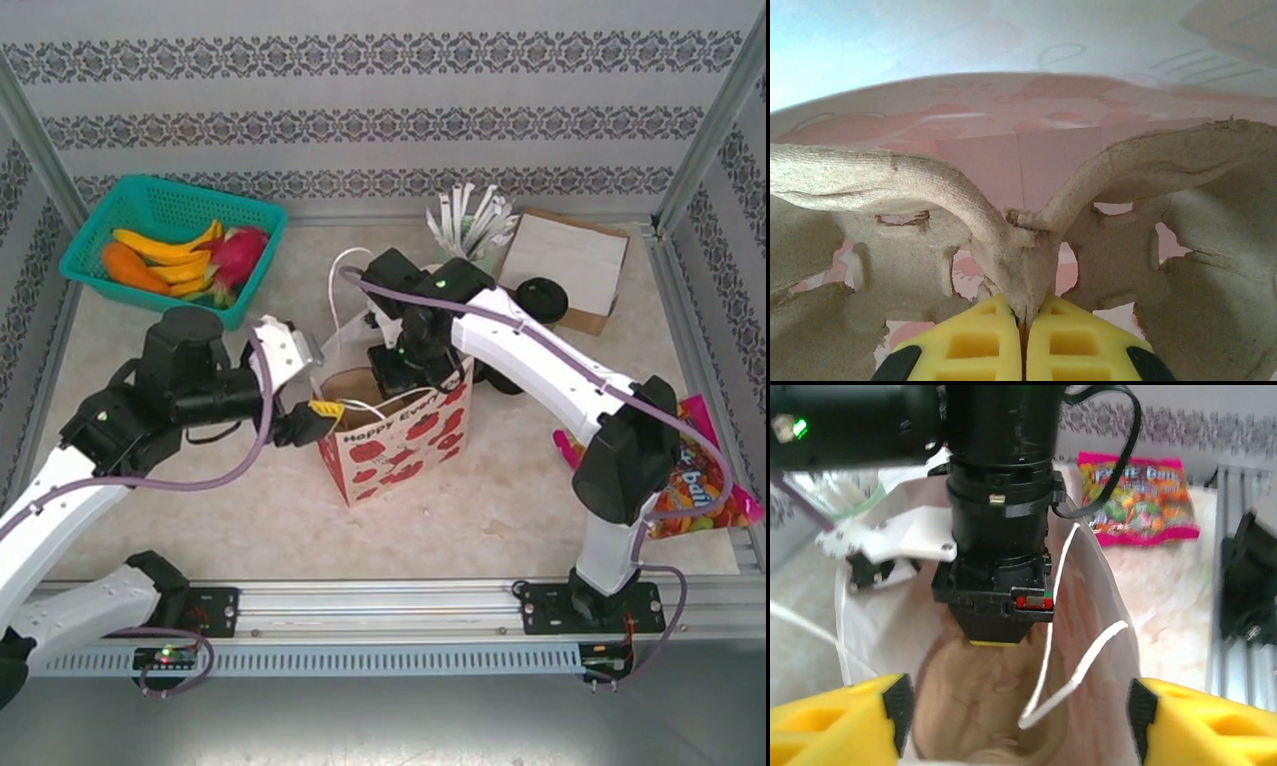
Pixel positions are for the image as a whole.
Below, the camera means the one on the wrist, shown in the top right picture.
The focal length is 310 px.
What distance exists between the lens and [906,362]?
0.06 m

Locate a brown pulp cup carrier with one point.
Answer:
[1008,230]

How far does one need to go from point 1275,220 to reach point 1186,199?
2.7 centimetres

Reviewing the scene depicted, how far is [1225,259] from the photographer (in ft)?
0.39

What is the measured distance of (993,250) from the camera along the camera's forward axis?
7.9 cm

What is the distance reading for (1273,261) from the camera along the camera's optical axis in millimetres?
103

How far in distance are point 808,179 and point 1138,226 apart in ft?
0.35

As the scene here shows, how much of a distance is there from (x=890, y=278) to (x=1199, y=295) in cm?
12.3

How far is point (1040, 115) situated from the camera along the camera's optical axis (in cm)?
23.5

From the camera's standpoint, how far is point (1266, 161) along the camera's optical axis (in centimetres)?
8.7

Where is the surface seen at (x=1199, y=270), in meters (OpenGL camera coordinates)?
(0.072, -0.031, -0.126)

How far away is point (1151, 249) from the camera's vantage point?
12.1 centimetres

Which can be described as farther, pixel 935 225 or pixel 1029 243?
pixel 935 225

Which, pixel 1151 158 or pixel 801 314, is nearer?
pixel 1151 158

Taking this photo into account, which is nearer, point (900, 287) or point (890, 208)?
point (890, 208)

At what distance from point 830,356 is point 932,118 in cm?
18.4

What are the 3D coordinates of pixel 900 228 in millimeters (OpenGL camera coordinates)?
(-46, -13, -116)

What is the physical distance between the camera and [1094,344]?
6.8 cm
